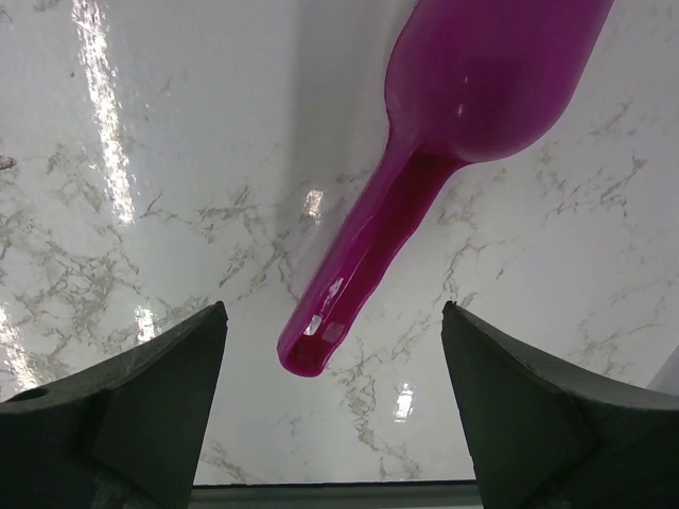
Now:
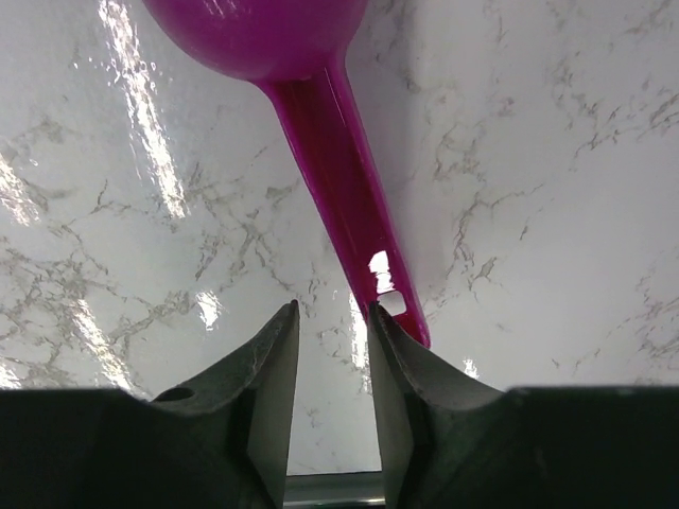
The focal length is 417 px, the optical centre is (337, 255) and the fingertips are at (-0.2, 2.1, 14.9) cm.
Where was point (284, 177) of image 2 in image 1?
[318, 207]
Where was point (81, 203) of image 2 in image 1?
[132, 207]
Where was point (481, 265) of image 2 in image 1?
[462, 297]
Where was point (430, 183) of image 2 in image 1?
[434, 226]
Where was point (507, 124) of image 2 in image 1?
[499, 187]
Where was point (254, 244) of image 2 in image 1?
[278, 260]
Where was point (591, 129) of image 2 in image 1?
[559, 199]
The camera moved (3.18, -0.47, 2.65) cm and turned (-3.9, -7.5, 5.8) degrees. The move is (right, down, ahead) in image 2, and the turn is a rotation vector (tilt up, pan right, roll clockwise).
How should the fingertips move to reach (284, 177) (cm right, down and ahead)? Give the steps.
In image 1: (318, 207)
Lens distortion: small
With the camera's turn undone = (318, 207) rotated by (3.9, 7.5, -5.8) degrees = (366, 177)
Shift in x = 366 - 284 = 82 px
Pixels from centre = 366 - 337 = 29 px
Depth = (focal length · move right - pixels from centre · move ahead) / shift = (417 · 3.18 - 29 · 2.65) / 82 = (1326.06 - 76.85) / 82 = 1249.21 / 82 = 15.2 cm
Right of the camera = (x - centre x) · depth / focal length = (284 - 337) · 15.2 / 417 = -1.9 cm
Down from the camera = (y - centre y) · depth / focal length = (177 - 255) · 15.2 / 417 = -2.8 cm
From the fingertips = (right, down, depth) - fingertips = (-1.9, -2.8, 15.2) - (-0.2, 2.1, 14.9) = (-1.7, -4.9, 0.3) cm
Is that point where the fingertips would close? no
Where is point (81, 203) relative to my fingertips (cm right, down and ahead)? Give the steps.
In image 1: (132, 207)
Lens distortion: small
With the camera's turn undone = (132, 207) rotated by (3.9, 7.5, -5.8) degrees = (190, 199)
Shift in x = 190 - 81 = 109 px
Pixels from centre = 190 - 337 = -147 px
Depth = (focal length · move right - pixels from centre · move ahead) / shift = (417 · 3.18 - (-147) · 2.65) / 109 = (1326.06 - (-389.55)) / 109 = 1715.61 / 109 = 15.7 cm
Right of the camera ≈ -9.8 cm
Down from the camera ≈ -2.0 cm
From the fingertips = (right, down, depth) - fingertips = (-9.8, -2.0, 15.7) - (-0.2, 2.1, 14.9) = (-9.6, -4.1, 0.8) cm
Is that point where the fingertips would close? no
